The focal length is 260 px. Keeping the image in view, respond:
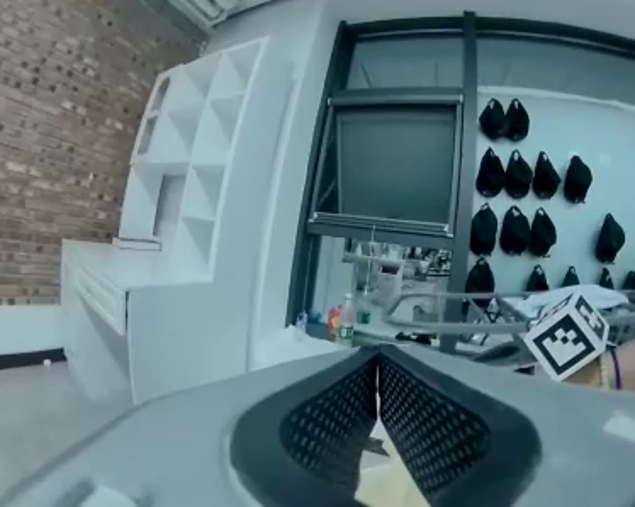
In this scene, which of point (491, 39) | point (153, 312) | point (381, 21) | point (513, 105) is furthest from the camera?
point (381, 21)

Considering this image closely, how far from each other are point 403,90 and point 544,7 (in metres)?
1.14

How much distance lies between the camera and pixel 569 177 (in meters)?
0.89

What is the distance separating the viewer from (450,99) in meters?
1.14

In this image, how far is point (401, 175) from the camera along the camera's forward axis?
150.8cm

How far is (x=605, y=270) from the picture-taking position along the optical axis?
2.745ft

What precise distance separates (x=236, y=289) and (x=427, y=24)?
2056mm

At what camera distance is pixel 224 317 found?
3.855ft

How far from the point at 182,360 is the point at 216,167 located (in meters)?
0.81

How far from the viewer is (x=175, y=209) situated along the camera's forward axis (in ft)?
5.54

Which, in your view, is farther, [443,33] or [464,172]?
[443,33]

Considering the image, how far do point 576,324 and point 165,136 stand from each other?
1855mm

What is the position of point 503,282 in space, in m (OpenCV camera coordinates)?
(0.964, 0.182, 1.128)

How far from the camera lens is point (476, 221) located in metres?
1.13

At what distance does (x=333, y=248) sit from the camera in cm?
183.3

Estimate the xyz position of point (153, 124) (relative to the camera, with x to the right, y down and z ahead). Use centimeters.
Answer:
(-109.2, -77.8, 145.2)

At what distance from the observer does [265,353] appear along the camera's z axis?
4.542 ft

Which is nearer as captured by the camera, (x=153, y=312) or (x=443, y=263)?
(x=153, y=312)

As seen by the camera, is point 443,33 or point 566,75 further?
point 443,33

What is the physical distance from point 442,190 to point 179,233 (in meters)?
1.46

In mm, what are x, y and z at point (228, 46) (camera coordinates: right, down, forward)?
(-788, -1578, 1648)

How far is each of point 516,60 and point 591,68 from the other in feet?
1.84

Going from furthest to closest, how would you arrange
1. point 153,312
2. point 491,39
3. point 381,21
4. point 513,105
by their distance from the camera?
point 381,21 → point 491,39 → point 513,105 → point 153,312
